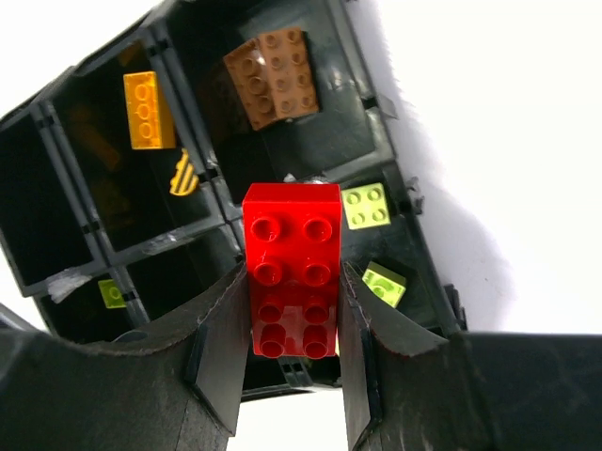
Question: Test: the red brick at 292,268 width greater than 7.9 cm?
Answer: No.

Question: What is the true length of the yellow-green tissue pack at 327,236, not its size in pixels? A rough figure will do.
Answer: The camera can't see the yellow-green tissue pack from here.

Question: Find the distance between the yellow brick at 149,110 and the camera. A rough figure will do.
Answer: 32 cm.

